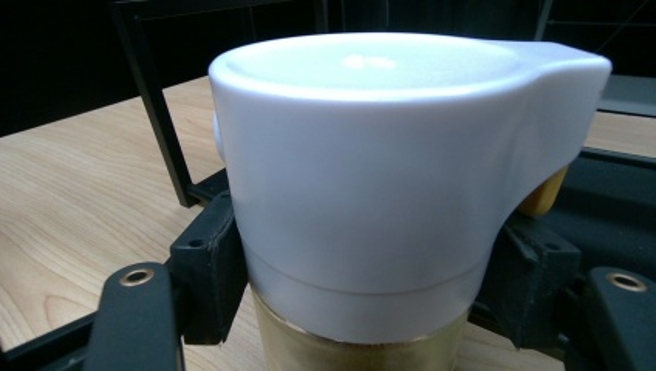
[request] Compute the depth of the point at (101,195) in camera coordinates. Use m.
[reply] 0.166 metres
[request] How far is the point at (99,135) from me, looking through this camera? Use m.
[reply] 0.231 metres
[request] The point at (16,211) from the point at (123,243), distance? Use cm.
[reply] 6.6 centimetres
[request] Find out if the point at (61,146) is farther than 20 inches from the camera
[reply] no
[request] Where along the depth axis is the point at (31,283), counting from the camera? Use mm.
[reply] 118 millimetres
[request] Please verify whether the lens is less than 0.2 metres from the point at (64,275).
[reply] yes
